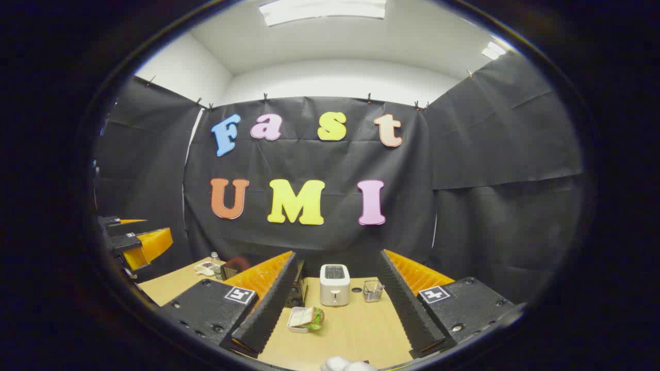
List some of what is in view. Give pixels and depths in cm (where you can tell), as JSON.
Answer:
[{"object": "oven", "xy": [295, 293], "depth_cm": 50.0}, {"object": "table", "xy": [356, 330]}, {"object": "food", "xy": [305, 318]}, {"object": "small bottle", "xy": [214, 256], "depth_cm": 56.6}]

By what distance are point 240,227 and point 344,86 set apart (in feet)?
4.934

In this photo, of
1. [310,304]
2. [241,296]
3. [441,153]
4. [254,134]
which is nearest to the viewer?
[241,296]

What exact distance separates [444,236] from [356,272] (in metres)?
0.608

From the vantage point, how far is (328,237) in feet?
3.196

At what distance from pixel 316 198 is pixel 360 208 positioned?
0.277m

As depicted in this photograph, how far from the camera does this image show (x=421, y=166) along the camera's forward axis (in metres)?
0.986

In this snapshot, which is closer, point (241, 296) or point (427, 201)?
point (241, 296)

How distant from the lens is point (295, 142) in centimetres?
106.9

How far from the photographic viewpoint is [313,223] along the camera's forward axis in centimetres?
99.9

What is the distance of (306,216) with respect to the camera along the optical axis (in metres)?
1.009

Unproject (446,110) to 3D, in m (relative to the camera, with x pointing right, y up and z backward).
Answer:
(0.719, 0.565, -0.735)

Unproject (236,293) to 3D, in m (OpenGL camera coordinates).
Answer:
(-0.053, -0.066, -0.062)

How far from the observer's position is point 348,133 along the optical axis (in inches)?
41.93

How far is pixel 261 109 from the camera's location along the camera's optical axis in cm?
107.1

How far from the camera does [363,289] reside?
25.33 inches

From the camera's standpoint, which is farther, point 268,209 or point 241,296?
point 268,209

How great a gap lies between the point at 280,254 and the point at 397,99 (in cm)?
159.0
